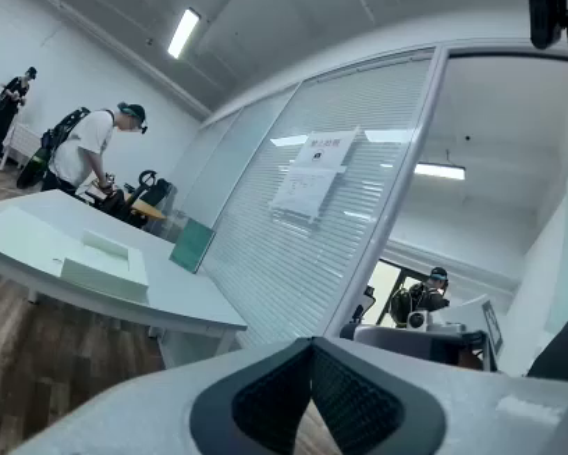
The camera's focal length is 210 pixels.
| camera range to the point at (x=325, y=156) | 1.0 meters. |
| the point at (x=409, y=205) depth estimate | 3.4 meters. |
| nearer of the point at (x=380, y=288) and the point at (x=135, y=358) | The point at (x=135, y=358). |
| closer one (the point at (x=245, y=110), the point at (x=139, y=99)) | The point at (x=245, y=110). |
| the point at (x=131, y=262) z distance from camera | 0.6 meters. |
